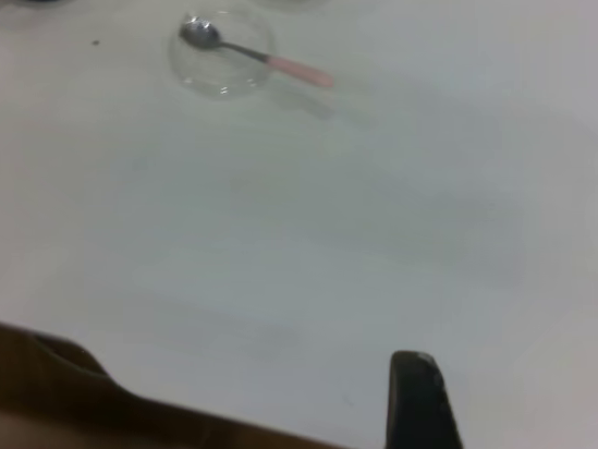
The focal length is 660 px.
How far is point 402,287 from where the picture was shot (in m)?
0.48

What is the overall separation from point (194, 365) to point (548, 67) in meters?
0.37

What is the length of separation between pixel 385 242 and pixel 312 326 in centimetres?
8.4

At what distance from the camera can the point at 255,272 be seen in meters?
0.48

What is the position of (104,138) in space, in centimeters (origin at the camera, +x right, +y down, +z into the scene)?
(-15.2, -6.7, 51.4)

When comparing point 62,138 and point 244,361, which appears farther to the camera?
point 62,138

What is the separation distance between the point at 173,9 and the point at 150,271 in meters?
0.23

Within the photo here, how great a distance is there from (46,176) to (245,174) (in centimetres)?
15.0

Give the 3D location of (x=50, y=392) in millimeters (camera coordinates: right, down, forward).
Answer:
(-419, 284, 1124)

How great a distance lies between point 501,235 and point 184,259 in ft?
0.77

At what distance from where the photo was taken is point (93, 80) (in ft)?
1.75

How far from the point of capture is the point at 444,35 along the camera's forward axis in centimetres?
56.4

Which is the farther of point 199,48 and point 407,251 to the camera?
point 199,48

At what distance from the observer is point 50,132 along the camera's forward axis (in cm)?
51.4

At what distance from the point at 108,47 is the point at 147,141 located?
9.4cm

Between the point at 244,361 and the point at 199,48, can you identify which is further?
the point at 199,48

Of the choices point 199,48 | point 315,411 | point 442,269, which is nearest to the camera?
point 315,411

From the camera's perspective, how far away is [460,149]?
525 millimetres

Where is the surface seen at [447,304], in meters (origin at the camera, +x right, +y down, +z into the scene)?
(0.106, 0.057, 0.478)

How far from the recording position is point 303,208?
501 mm

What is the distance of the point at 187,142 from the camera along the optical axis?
0.52 meters

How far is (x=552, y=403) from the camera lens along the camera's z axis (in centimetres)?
45.6

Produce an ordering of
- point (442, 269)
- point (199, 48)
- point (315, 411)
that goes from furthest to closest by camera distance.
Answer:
point (199, 48) → point (442, 269) → point (315, 411)
